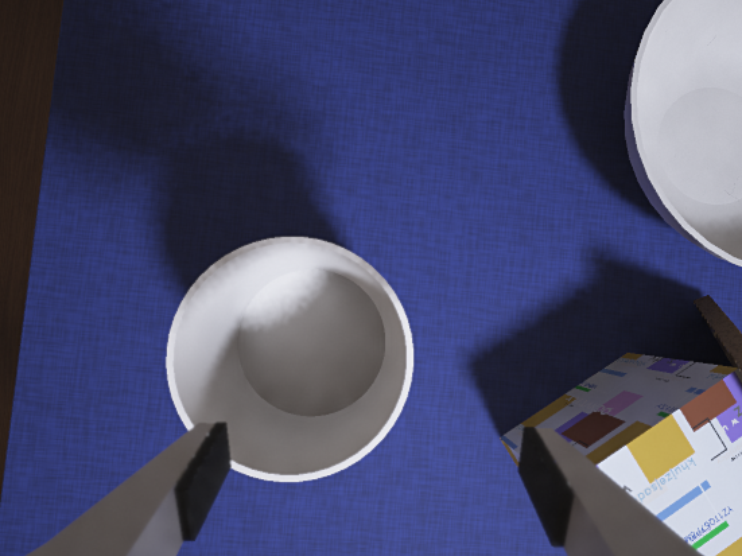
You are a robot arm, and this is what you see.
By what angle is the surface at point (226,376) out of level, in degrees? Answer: 89 deg
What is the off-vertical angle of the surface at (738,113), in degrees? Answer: 90 deg
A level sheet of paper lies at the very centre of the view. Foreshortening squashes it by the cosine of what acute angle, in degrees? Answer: 6 deg
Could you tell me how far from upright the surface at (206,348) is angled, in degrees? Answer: 0 deg
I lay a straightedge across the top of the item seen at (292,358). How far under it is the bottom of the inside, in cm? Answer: 8.2 cm
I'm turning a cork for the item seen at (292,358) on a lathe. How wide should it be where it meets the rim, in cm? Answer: 8.2 cm
